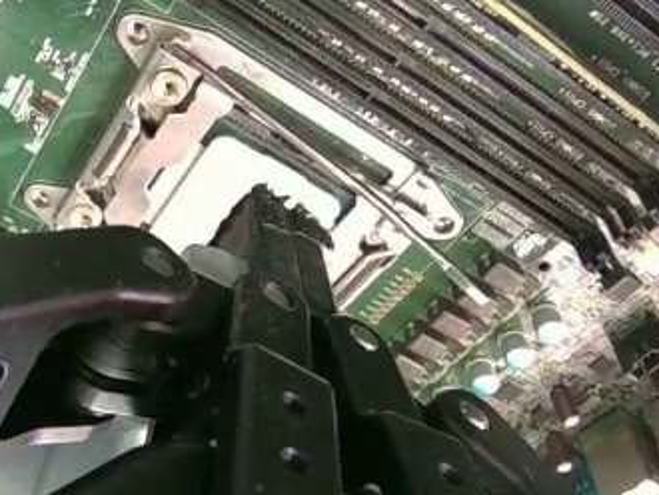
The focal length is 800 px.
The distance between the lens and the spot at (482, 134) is 0.199 m.
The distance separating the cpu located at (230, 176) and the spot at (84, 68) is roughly 0.044 m.
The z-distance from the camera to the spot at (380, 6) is 0.180 m.
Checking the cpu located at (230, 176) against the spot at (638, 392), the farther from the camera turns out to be the spot at (638, 392).
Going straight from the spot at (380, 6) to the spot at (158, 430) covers 0.112 m.
